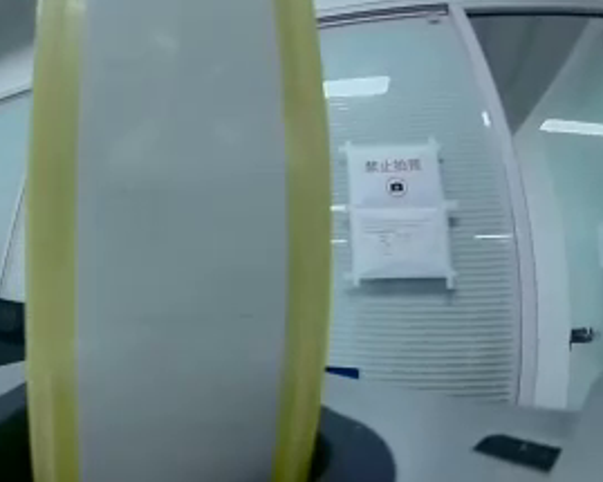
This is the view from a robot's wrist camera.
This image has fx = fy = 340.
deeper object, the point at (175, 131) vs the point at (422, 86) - The point at (422, 86)
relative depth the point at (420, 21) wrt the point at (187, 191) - 1.35 meters
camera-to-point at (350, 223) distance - 1.21 meters
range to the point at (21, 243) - 1.27 meters
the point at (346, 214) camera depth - 1.22 meters
